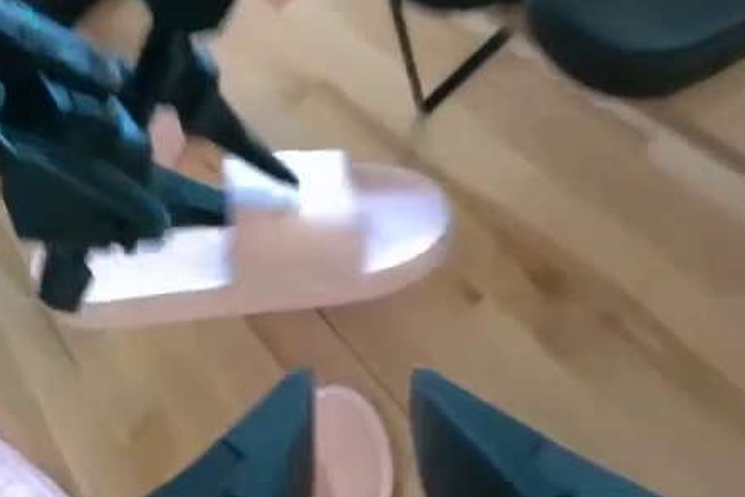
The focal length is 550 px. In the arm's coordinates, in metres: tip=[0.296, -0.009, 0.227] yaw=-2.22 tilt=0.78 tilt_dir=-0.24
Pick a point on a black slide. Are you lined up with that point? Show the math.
Black slide: at (636, 46)
Spot straight below the gripper: (492, 459)
Offset right in the image ≈ 0.074 m
Offset up in the image ≈ 0.120 m
Image right, in the arm's axes = (cos(yaw), sin(yaw)) = (cos(-2.22), sin(-2.22)) = (-0.605, -0.797)
Image up, in the arm's axes = (-sin(yaw), cos(yaw)) = (0.797, -0.605)
Move = offset right × image right + offset up × image up = 0.074 × (-0.605, -0.797) + 0.120 × (0.797, -0.605) = (0.051, -0.132) m
Goal = tip + move = (0.296, -0.009) + (0.051, -0.132) = (0.347, -0.141) m
Distance to move = √(0.051² + (-0.132)²) = 0.142 m
Lined up (within 0.02 m)? 0.142 ≥ 0.02, so no
